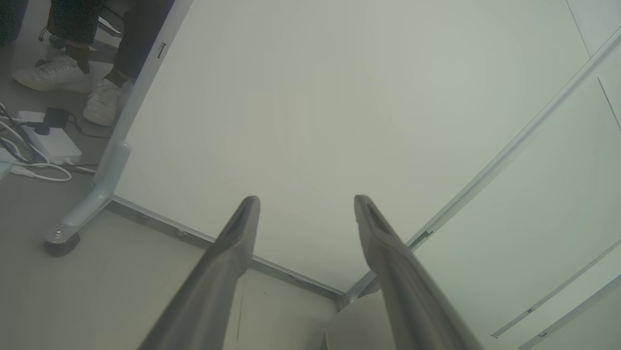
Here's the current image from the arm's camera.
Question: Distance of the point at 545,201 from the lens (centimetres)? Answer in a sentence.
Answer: The picture puts the point at 545,201 at a depth of 91.8cm.

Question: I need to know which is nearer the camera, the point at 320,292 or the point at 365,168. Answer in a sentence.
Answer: In the depth comparison of the point at 320,292 and the point at 365,168, the closer one is the point at 365,168.

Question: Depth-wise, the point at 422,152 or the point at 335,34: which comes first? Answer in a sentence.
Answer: Of the point at 422,152 and the point at 335,34, the one in front from the camera's view is the point at 335,34.

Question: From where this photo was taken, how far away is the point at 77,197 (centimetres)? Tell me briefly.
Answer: The point at 77,197 is at a depth of 65.7cm.

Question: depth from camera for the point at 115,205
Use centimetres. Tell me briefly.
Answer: The point at 115,205 lies at roughly 72.0cm from the camera.

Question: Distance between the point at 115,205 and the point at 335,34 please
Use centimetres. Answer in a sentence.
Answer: The distance from the point at 115,205 to the point at 335,34 is 80.5cm.

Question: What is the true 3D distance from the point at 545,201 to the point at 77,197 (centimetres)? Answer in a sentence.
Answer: Between the point at 545,201 and the point at 77,197, the distance is 164.6cm.

